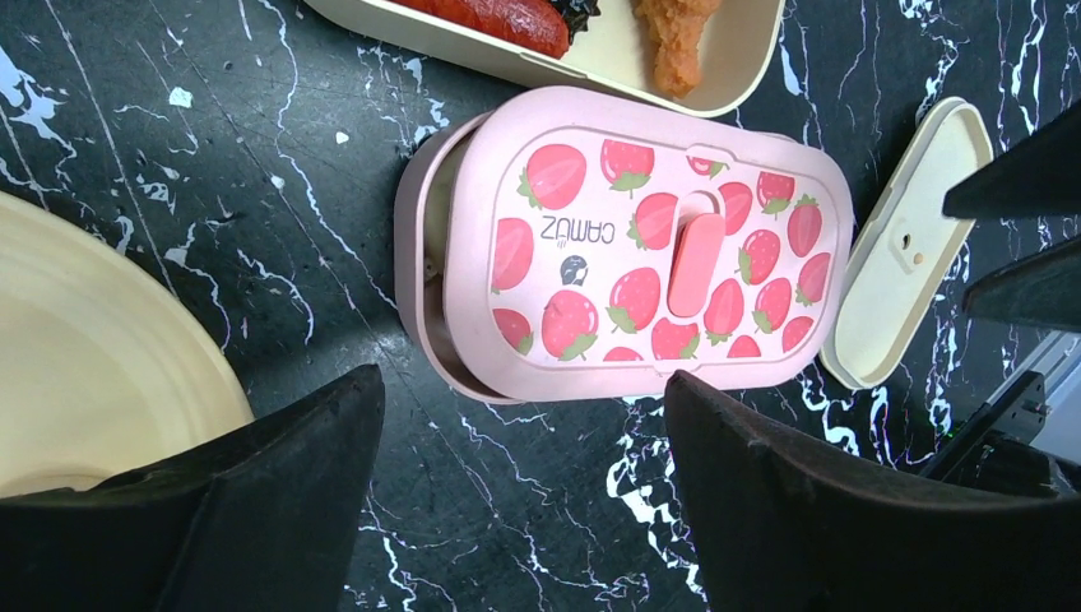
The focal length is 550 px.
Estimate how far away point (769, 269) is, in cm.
22.4
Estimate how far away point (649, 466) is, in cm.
29.5
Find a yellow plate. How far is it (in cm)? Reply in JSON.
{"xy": [121, 392], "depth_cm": 17.3}
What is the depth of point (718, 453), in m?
0.107
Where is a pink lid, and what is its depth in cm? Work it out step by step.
Location: (594, 171)
Edge pixels: (617, 394), (672, 113)
Size in the image = √((672 − 617)² + (394 − 113)²) = 286 px
True size ≈ 10.1 cm
Depth = focal length × true size ÷ size in the image = 550 × 10.1 ÷ 286 = 19.4 cm
